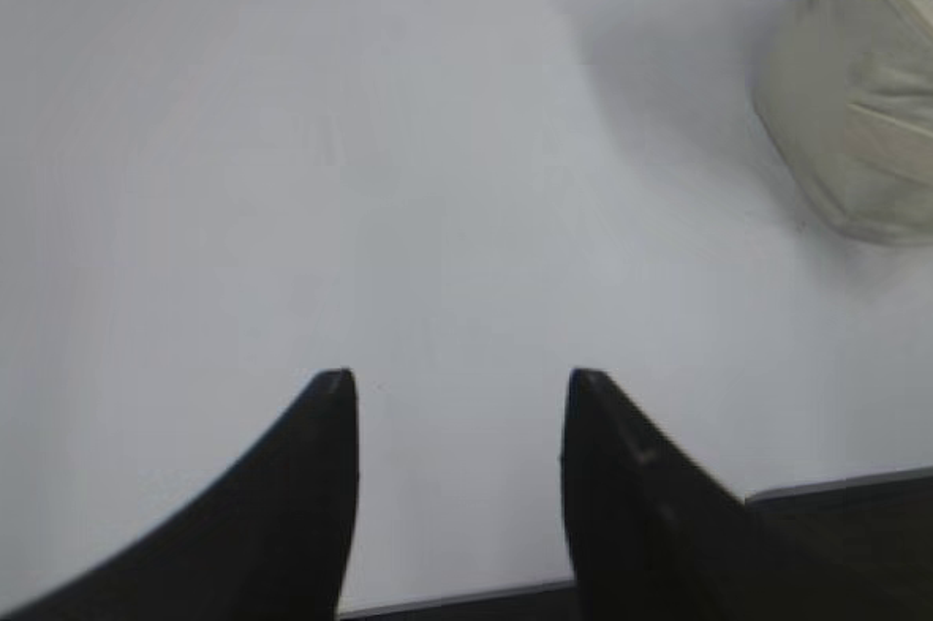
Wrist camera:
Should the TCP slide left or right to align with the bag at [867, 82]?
right
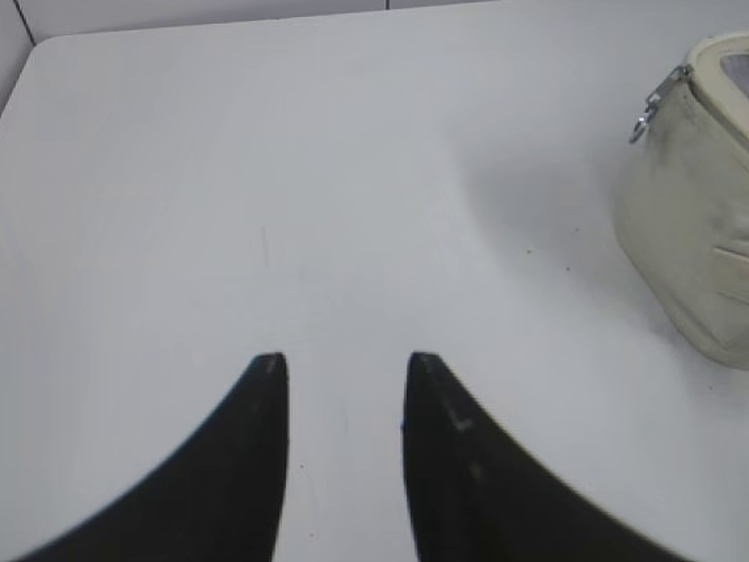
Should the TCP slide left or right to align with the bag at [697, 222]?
right
